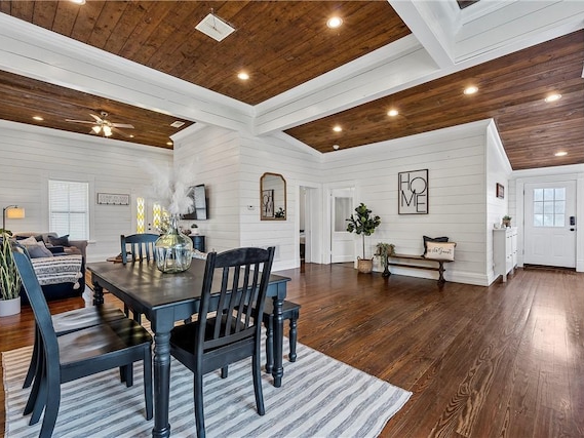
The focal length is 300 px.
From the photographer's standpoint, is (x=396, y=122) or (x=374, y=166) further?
(x=374, y=166)

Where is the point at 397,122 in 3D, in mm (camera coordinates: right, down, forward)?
(1870, -1705, 5257)

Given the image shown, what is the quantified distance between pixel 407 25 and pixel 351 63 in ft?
4.26

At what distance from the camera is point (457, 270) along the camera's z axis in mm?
5411

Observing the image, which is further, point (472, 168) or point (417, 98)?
point (472, 168)

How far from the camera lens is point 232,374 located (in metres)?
2.21

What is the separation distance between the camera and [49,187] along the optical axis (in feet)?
22.7

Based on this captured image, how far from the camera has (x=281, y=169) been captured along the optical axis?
652 cm

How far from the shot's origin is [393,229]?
20.6 ft

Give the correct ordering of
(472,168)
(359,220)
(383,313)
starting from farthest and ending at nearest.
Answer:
1. (359,220)
2. (472,168)
3. (383,313)

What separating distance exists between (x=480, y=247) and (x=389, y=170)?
2.27m

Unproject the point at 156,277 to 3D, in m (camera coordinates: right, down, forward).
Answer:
(-0.94, 0.41, 2.06)

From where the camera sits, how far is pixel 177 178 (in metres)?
3.86

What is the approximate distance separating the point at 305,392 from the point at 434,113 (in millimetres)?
4572

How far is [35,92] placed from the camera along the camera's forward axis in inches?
187

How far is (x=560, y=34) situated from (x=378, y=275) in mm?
4454

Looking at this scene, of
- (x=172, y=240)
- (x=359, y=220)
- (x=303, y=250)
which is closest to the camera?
(x=172, y=240)

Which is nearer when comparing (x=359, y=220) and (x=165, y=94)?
(x=165, y=94)

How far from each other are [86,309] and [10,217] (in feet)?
19.3

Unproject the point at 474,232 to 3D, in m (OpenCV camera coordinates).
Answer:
(3.20, 0.23, 5.22)

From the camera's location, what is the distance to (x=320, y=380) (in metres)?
2.14

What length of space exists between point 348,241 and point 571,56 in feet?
17.7

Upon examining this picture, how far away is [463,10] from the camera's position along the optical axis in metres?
3.04
